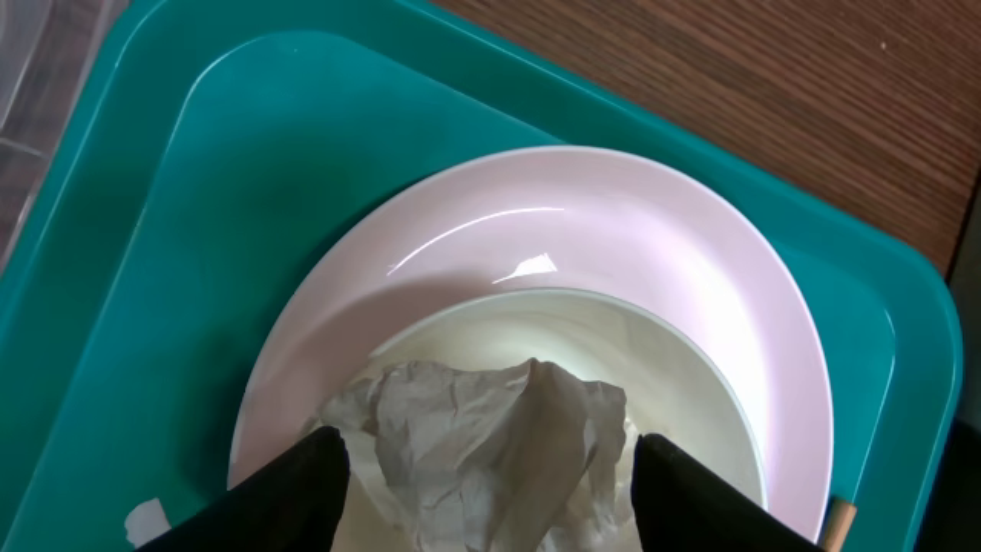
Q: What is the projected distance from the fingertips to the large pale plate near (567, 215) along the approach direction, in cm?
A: Still 7.0 centimetres.
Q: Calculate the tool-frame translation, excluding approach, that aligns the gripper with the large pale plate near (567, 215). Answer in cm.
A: It's 2.3 centimetres right and 2.4 centimetres up in the gripper's frame.
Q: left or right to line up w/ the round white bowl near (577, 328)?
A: I'm going with right.
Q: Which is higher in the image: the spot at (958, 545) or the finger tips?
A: In the image, the finger tips appear higher than the spot at (958, 545).
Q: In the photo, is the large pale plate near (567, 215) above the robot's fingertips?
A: Yes.
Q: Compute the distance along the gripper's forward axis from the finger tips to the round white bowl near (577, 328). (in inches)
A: Estimated 2.3 inches.
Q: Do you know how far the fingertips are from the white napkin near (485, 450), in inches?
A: 0.1 inches away.
